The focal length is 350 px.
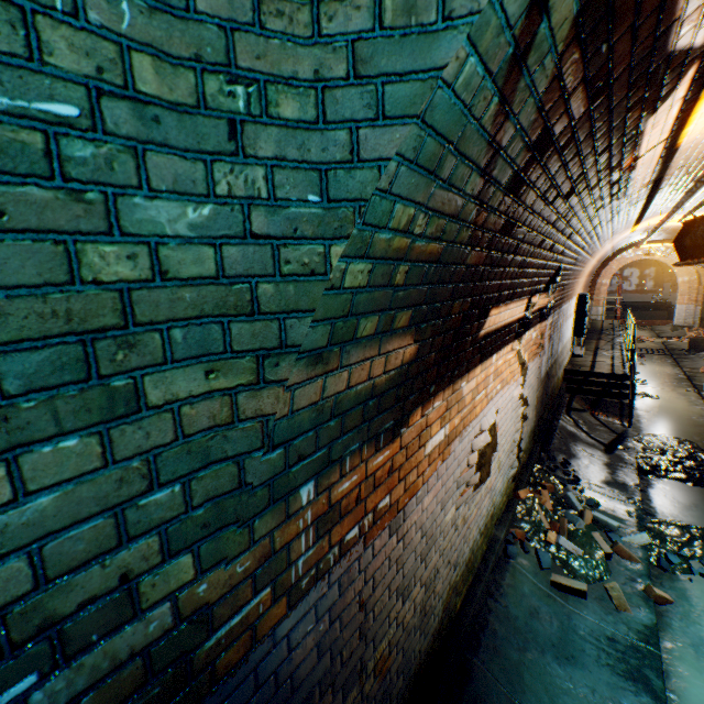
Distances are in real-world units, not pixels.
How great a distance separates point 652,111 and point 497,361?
1987mm

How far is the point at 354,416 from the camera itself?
4.45ft

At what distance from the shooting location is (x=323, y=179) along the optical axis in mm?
910

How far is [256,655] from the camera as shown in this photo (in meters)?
1.13

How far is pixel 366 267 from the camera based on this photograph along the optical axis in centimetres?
108

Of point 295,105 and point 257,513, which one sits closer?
point 295,105

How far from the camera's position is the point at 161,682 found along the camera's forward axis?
864 millimetres

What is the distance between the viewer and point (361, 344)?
1252 mm

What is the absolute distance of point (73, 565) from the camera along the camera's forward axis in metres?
0.71

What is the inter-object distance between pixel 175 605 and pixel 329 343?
30.7 inches

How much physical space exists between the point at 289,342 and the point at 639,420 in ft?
34.1

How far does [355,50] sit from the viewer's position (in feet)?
2.77

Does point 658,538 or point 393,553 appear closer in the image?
point 393,553

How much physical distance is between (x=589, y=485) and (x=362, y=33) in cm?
670

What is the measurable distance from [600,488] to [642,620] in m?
2.38

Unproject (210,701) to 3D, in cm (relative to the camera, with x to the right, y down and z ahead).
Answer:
(-40, 99, 100)

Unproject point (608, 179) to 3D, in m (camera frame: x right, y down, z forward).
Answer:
(2.25, -1.51, 3.08)

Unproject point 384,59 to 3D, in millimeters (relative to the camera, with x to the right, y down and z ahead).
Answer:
(78, -701, 845)

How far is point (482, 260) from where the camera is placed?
1.95 meters

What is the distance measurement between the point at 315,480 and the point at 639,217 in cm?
949

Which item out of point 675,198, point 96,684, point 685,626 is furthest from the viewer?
point 675,198

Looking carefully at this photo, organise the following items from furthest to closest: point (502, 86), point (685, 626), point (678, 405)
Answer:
point (678, 405) > point (685, 626) > point (502, 86)

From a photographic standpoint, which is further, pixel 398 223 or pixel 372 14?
pixel 398 223
